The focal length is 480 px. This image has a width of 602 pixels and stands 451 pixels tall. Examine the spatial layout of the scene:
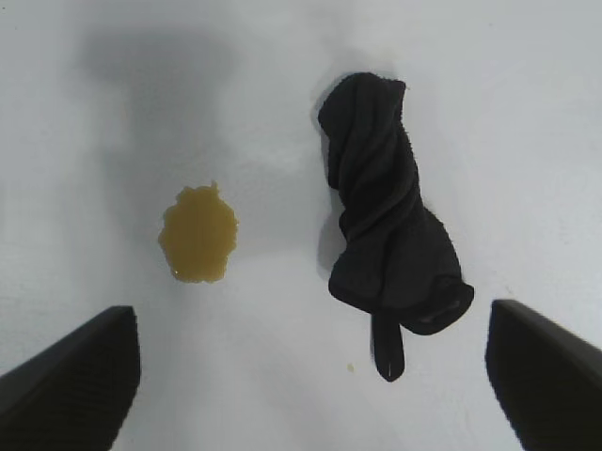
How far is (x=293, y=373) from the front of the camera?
0.931 ft

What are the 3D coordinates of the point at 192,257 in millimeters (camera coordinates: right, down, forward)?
(-67, 26, 292)

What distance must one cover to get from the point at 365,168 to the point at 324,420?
14.9 cm

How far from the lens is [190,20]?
284 millimetres

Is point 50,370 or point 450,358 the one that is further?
point 450,358

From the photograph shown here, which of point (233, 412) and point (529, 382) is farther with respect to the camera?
point (233, 412)

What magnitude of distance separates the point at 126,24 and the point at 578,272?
0.948ft

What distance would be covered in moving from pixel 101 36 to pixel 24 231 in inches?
5.23

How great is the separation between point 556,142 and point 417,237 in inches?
3.46

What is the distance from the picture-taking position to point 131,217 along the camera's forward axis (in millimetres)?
298

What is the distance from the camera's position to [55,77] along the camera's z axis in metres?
0.303

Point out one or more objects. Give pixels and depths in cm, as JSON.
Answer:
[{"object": "stain", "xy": [198, 234], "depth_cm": 29.0}, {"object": "rag", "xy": [386, 216], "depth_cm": 23.6}]

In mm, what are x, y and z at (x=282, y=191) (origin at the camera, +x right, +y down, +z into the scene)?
(-12, -14, 278)

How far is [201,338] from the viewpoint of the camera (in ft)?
0.962

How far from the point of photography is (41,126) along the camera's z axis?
0.306 metres

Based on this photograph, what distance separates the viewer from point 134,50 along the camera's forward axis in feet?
0.957

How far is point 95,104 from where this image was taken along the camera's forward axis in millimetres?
298

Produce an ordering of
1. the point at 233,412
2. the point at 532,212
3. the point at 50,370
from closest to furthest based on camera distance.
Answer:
the point at 50,370 < the point at 532,212 < the point at 233,412
